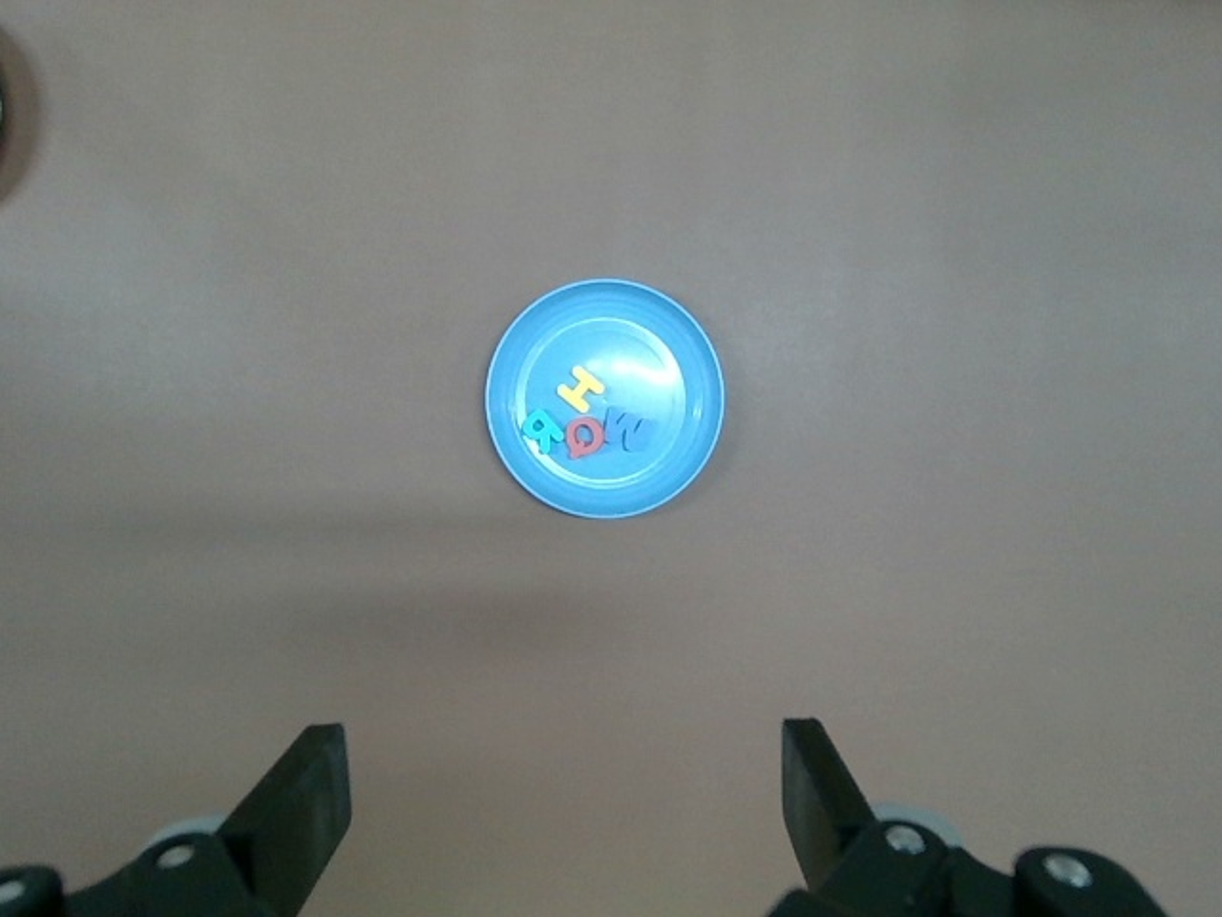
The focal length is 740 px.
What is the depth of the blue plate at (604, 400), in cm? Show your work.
Real span: about 19.6 cm
Opposite edges: (604, 279), (604, 516)
Span in pixels = 516 - 279 = 237 px
Distance = focal length * real span / span in pixels = 740 * 19.6 / 237 = 61.2 cm
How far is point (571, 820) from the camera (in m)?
0.659
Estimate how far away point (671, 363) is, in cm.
62.6
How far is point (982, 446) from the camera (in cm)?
63.8
